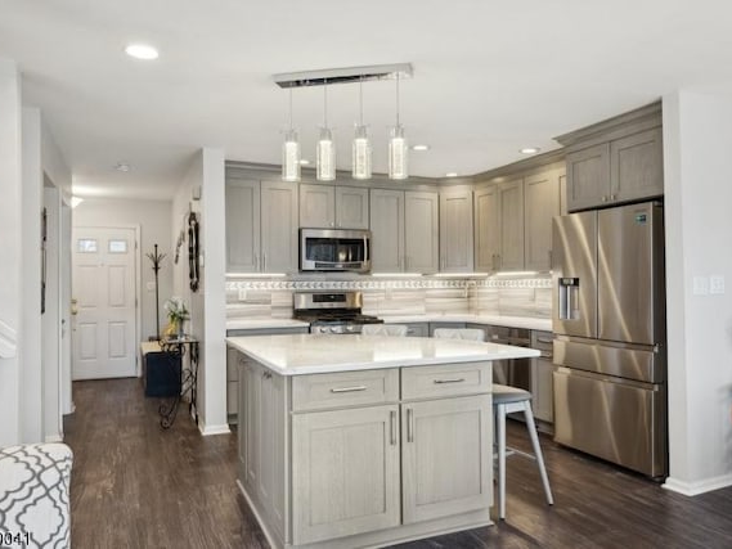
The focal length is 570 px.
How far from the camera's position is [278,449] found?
8.57 ft

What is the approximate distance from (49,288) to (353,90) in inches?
128

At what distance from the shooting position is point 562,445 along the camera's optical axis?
433 centimetres

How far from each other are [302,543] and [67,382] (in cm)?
413

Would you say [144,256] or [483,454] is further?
[144,256]

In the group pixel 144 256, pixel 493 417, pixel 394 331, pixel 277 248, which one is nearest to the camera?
pixel 493 417

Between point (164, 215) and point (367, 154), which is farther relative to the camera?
point (164, 215)

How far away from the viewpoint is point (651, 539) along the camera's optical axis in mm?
2753

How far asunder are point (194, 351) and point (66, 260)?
1.61 m

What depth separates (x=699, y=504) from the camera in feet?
10.5

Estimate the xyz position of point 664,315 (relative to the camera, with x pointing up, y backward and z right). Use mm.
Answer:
(-260, -3570, 1886)

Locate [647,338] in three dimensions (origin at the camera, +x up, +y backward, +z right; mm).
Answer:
(-407, -3576, 1782)

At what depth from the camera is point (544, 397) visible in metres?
4.70

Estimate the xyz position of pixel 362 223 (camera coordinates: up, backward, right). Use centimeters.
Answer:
(54, -593, -4)

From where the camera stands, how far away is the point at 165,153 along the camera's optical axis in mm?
5078

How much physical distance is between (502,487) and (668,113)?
8.03ft

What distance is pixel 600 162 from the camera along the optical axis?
13.2 feet

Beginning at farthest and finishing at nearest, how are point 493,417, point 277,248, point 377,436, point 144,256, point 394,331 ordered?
point 144,256
point 277,248
point 394,331
point 493,417
point 377,436

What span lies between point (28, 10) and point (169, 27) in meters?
0.56

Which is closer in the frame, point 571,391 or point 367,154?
point 367,154

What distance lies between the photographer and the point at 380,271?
6.03m

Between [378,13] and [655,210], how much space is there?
2.23 meters

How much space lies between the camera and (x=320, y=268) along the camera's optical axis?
5679 millimetres
